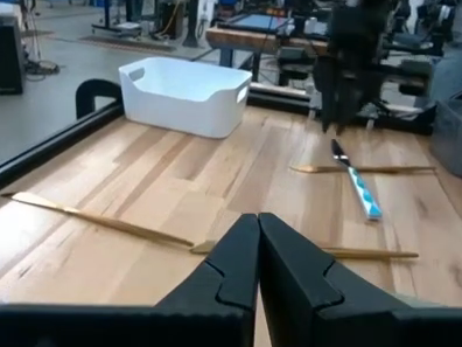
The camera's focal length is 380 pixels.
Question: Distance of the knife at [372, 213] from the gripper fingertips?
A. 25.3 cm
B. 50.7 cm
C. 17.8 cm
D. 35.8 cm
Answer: D

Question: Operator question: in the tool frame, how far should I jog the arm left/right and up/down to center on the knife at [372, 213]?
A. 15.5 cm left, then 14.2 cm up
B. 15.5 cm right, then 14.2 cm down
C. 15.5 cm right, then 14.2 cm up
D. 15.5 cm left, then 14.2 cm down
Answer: B

